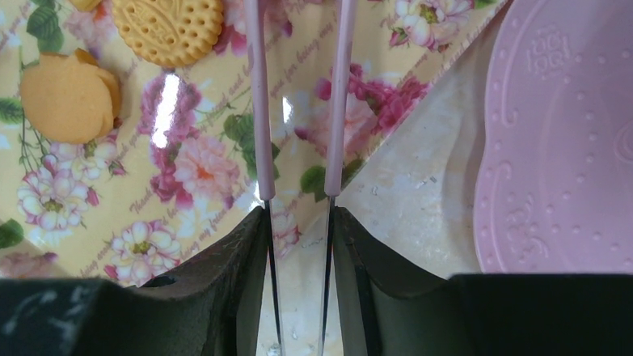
[request] the fingertips are the origin. camera axes are x right, y down, z forward. where is the orange round biscuit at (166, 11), in mm?
[reply] -57, -85, -2
